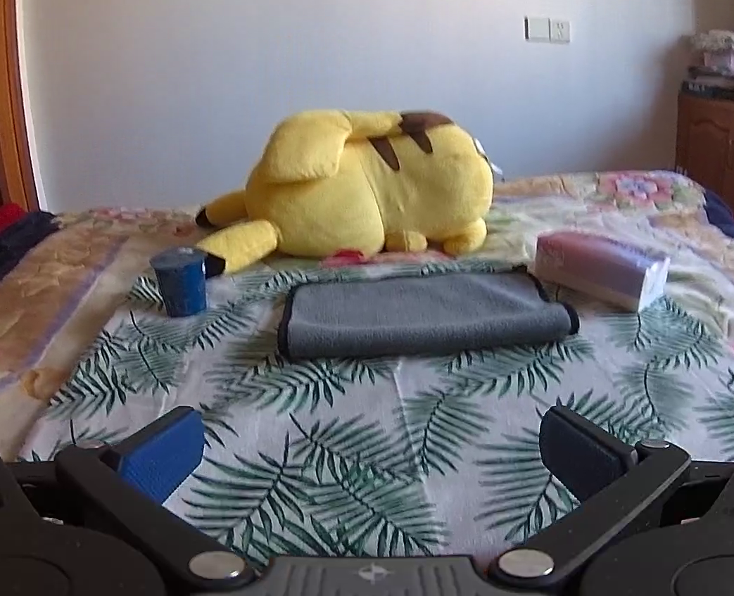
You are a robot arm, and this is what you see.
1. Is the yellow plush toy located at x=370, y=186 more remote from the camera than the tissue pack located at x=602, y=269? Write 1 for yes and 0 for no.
1
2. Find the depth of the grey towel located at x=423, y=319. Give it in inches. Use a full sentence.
The grey towel located at x=423, y=319 lies at roughly 21.0 inches from the camera.
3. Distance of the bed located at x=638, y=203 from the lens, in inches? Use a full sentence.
The camera sees the bed located at x=638, y=203 at a depth of 39.3 inches.
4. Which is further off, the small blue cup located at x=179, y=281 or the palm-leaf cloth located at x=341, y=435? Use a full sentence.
In terms of distance to the camera, between the small blue cup located at x=179, y=281 and the palm-leaf cloth located at x=341, y=435 the larger belongs to the small blue cup.
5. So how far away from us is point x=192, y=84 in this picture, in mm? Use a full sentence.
From the lens, point x=192, y=84 is about 1648 millimeters away.
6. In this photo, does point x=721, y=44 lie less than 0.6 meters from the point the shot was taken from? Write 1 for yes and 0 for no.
0
